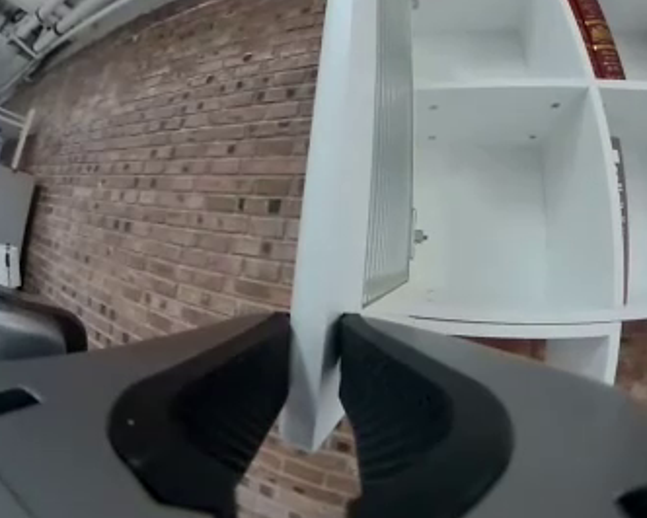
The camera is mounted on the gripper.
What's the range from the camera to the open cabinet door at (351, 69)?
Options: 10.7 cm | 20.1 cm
10.7 cm
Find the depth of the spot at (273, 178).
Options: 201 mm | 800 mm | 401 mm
800 mm
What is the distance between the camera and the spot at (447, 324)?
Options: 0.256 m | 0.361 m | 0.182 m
0.361 m
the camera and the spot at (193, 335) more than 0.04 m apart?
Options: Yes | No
Yes
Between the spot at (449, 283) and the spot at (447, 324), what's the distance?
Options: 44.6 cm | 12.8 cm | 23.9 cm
23.9 cm
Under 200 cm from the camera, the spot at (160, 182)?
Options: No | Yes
Yes
